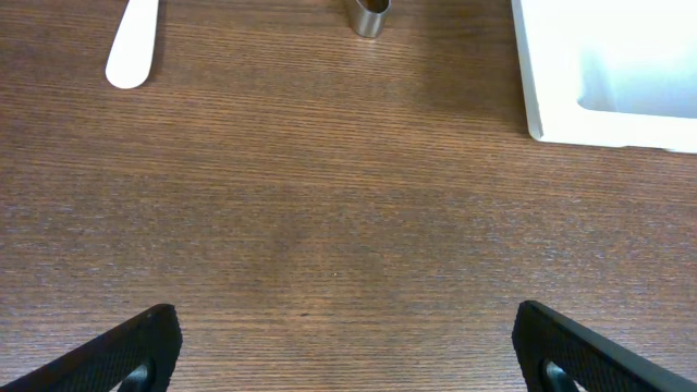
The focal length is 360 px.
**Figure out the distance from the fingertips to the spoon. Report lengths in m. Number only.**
0.188

